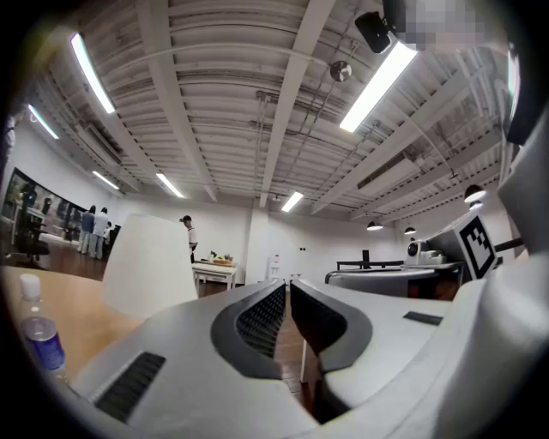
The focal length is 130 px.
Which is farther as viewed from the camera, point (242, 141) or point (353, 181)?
point (353, 181)

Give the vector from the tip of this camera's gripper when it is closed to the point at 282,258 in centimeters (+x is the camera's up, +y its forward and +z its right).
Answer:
(-127.2, 376.2, -4.2)

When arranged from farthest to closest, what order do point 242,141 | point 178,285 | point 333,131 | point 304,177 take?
point 304,177
point 242,141
point 333,131
point 178,285

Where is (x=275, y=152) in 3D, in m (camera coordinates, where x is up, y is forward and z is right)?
(0.983, 1.860, -0.123)

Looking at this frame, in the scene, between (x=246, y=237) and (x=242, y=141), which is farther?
(x=246, y=237)

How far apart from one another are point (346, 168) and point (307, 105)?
5.221ft

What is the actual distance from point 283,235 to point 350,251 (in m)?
2.661

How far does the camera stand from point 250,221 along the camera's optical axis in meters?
3.982

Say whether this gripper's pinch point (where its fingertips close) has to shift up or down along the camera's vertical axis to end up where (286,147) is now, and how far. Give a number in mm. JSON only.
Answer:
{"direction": "up", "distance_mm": 1267}

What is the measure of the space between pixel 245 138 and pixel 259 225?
2490mm

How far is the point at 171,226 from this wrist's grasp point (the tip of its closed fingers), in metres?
0.237

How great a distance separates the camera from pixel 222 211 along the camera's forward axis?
380.5 cm

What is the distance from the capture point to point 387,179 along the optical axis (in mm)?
2204

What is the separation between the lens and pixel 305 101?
1.319 meters

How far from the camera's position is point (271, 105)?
1.398 m

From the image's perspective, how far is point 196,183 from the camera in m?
3.314

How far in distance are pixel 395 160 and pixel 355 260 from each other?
151.58 inches

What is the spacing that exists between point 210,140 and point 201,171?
2.556ft

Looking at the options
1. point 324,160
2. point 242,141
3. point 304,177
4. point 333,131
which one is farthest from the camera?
point 304,177

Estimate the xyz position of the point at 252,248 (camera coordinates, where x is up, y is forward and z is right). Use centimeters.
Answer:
(-94.6, 363.2, -90.7)

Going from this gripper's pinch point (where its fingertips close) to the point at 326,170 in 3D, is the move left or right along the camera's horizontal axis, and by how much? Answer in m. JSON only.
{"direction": "right", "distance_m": 0.918}

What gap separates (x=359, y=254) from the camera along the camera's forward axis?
14.878 ft

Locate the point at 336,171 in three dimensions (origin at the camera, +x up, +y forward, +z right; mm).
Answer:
(962, 2618, 1152)

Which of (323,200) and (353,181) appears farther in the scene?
(323,200)

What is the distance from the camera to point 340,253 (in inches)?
171.77

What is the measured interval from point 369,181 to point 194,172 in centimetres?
419.4

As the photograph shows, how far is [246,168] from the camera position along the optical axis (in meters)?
2.746
